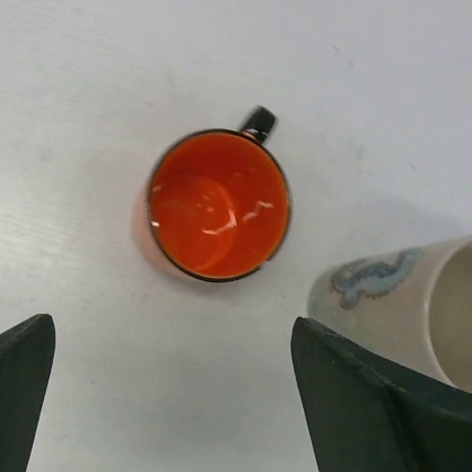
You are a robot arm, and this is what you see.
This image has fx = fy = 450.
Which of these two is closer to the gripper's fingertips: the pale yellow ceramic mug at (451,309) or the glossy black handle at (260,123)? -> The glossy black handle.
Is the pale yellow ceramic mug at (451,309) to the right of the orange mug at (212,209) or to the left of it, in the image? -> Right.
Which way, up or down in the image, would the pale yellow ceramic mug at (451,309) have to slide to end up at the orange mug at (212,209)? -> Up.
